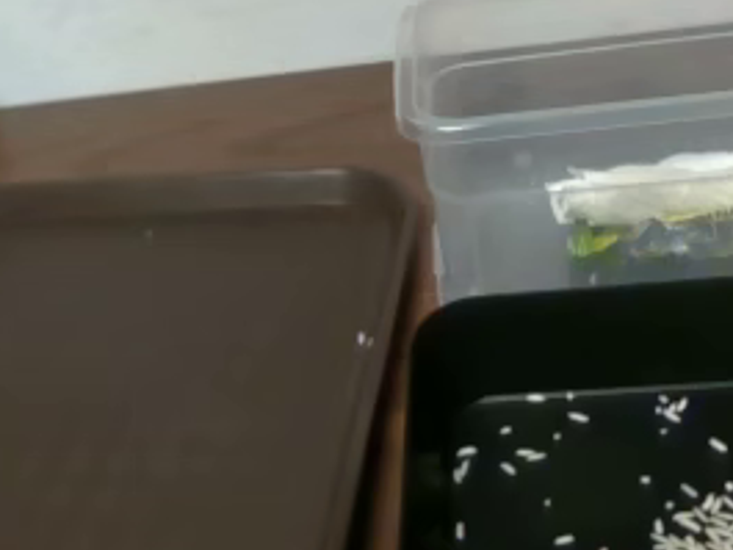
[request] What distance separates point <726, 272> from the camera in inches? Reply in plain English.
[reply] Along the camera's viewing axis, point <726, 272> is 13.3 inches out.
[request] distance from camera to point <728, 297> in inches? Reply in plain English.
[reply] Relative to the camera, point <728, 297> sits at a depth of 12.3 inches.
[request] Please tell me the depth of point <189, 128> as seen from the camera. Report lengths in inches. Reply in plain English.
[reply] The distance from the camera to point <189, 128> is 22.6 inches.
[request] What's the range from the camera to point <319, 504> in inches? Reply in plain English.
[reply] The camera is separated from point <319, 504> by 12.2 inches.
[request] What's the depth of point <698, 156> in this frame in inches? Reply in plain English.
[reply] From the look of it, point <698, 156> is 11.7 inches from the camera.
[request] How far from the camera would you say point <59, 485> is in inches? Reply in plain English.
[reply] Measured from the camera, point <59, 485> is 13.3 inches away.
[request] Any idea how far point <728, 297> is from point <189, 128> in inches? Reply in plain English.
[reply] The vector from point <728, 297> to point <189, 128> has a length of 14.5 inches.
